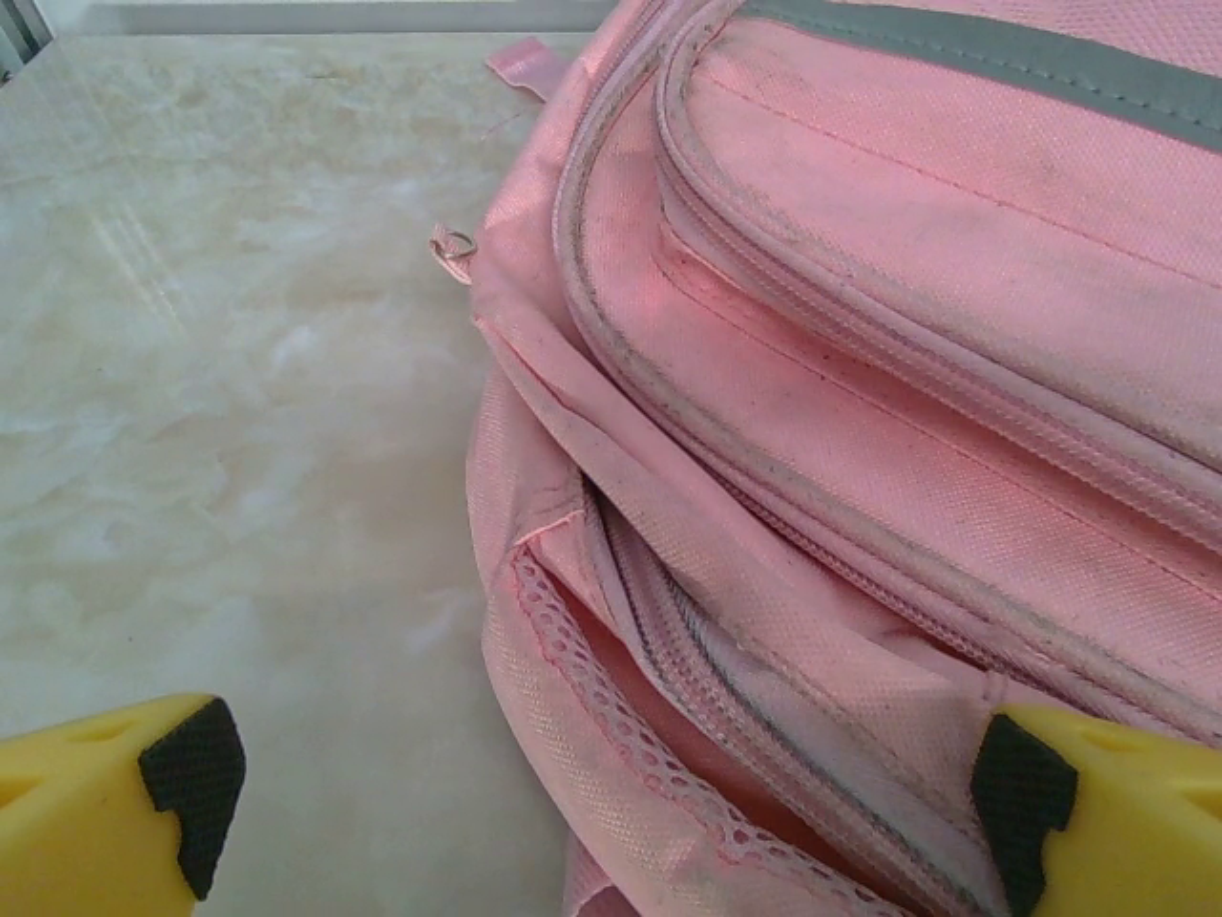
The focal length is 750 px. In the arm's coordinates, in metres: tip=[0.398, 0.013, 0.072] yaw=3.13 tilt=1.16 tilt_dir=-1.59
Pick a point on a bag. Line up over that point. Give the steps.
Bag: pixel (846, 447)
Where the gripper would land: (601, 786)
Gap right in the image ≈ 0.040 m
Gap up in the image ≈ 0.049 m
Image right, in the arm's axes = (cos(yaw), sin(yaw)) = (cos(3.13), sin(3.13)) = (-1.000, 0.012)
Image up, in the arm's axes = (-sin(yaw), cos(yaw)) = (-0.012, -1.000)
Move = gap right × image right + gap up × image up = 0.040 × (-1.000, 0.012) + 0.049 × (-0.012, -1.000) = (-0.041, -0.049) m
New position = tip + move = (0.398, 0.013) + (-0.041, -0.049) = (0.357, -0.036) m
Distance to move = √((-0.041)² + (-0.049)²) = 0.064 m
Already lined up (within 0.02 m)? 0.064 ≥ 0.02, so no
